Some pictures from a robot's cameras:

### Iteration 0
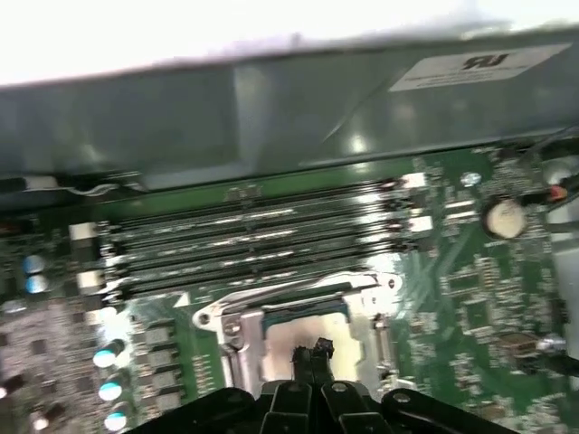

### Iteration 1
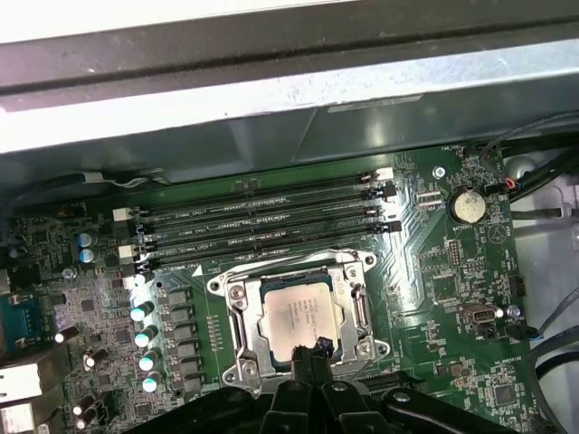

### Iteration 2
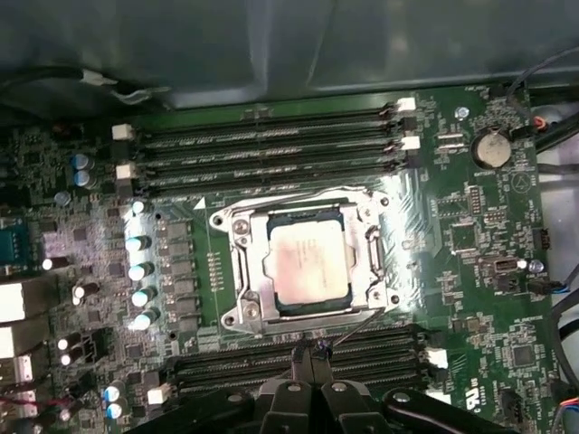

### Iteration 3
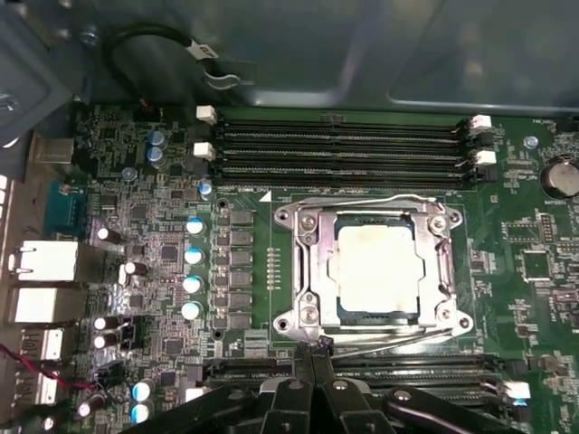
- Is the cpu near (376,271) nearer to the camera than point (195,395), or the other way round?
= point (195,395)
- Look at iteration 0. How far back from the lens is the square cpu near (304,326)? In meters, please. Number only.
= 0.171
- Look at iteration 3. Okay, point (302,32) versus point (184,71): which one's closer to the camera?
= point (302,32)
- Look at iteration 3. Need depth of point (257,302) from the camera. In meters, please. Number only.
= 0.183
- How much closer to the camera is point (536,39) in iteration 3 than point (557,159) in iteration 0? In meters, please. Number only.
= 0.062
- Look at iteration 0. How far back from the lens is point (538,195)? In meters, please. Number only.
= 0.188
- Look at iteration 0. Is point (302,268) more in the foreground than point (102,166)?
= No
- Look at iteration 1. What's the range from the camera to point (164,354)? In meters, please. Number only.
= 0.214
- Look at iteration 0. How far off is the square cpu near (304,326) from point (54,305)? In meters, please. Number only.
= 0.116
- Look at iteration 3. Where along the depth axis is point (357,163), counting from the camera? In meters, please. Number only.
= 0.198
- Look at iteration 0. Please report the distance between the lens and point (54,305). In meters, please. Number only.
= 0.164
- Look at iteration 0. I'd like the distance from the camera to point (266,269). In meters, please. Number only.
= 0.175
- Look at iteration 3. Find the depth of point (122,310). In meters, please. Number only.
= 0.178
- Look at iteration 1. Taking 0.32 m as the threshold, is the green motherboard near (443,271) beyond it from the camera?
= No
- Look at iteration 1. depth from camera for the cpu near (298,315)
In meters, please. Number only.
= 0.211
